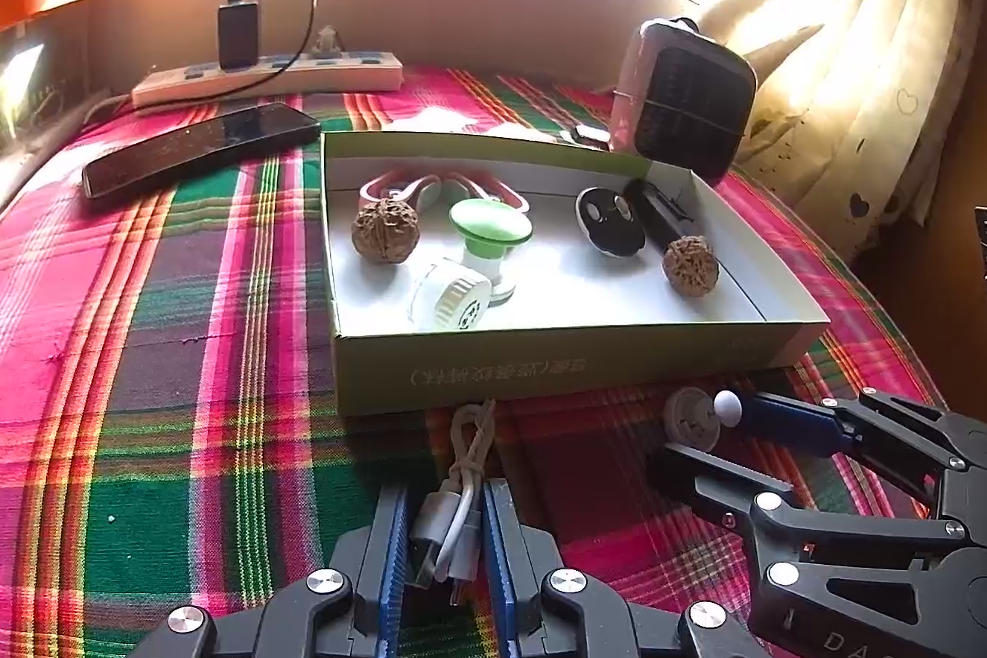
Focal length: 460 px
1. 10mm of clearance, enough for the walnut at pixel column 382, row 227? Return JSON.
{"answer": false}
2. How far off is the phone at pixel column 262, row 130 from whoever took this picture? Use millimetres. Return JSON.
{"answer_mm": 252}
